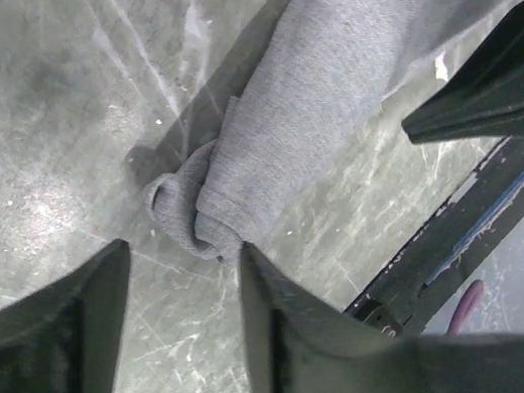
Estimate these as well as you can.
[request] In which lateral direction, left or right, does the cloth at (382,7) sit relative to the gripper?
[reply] right
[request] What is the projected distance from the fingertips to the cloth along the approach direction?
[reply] approx. 11.9 cm
